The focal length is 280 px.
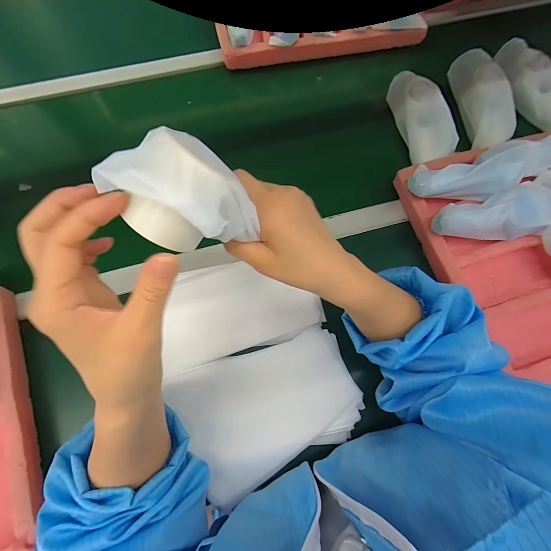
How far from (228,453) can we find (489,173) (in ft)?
1.75

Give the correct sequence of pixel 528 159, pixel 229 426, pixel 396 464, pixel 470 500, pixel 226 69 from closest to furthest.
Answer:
1. pixel 470 500
2. pixel 396 464
3. pixel 229 426
4. pixel 528 159
5. pixel 226 69

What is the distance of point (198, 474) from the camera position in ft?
1.02

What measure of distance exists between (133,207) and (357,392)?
34.5 cm

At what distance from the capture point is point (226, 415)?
0.38 meters

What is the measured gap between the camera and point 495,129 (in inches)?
19.98

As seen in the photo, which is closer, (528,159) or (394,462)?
(394,462)

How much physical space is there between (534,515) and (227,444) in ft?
1.01

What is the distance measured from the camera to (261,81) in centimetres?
61.6

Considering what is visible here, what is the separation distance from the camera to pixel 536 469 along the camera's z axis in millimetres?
173

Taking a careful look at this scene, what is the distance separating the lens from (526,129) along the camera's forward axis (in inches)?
21.55

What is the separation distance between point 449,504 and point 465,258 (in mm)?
342

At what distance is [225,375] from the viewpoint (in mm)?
387

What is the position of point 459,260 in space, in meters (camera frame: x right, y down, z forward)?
(0.273, -0.022, 0.420)

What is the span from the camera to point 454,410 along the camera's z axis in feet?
0.81

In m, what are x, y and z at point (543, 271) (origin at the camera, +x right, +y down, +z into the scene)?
(0.404, -0.007, 0.428)

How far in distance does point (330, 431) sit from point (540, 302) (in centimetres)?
35.6

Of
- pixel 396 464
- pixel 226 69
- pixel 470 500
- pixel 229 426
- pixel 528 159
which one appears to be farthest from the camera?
pixel 226 69

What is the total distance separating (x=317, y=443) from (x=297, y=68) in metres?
0.70

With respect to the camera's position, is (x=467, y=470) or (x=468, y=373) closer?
(x=467, y=470)

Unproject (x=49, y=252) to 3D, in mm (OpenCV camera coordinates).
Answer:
(-119, -12, 149)

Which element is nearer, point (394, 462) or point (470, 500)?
point (470, 500)

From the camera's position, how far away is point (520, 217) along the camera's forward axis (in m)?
0.39
